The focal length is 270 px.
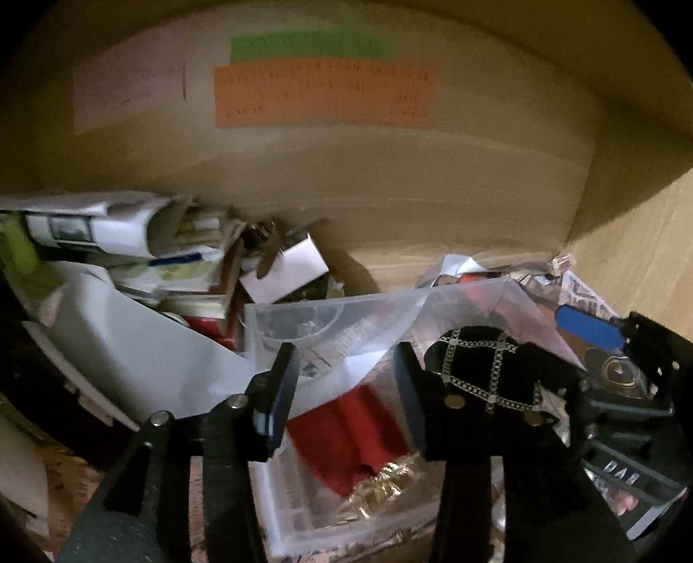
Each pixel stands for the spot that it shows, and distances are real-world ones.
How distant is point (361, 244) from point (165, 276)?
0.213m

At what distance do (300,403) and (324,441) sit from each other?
46 millimetres

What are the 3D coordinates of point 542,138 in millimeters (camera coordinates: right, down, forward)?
(258, -188, 251)

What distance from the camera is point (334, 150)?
0.785 feet

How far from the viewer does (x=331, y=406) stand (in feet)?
0.655

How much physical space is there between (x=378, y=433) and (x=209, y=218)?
22.4 centimetres

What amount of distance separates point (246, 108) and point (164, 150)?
0.300ft

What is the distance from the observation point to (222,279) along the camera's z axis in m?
0.194

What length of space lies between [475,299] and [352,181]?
0.174 metres

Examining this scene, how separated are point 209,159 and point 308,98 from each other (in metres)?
0.109

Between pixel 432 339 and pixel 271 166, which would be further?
pixel 432 339

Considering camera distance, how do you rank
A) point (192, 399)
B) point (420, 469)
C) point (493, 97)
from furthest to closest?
point (493, 97) → point (192, 399) → point (420, 469)

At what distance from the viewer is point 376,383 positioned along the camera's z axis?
22.1cm

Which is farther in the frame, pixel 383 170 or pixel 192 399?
pixel 383 170

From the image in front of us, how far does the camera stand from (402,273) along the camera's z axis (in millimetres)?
348

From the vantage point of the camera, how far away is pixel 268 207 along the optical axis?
26.3 centimetres

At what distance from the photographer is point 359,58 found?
0.184 metres

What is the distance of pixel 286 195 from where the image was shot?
25.9 cm

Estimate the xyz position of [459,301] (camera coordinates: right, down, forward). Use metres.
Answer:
(0.112, 0.020, 0.252)

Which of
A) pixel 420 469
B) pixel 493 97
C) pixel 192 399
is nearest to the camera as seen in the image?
pixel 420 469

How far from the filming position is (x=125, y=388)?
0.139 metres

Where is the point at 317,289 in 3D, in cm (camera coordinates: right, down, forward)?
(-2.8, 0.7, 26.0)

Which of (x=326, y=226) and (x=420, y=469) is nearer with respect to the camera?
(x=420, y=469)
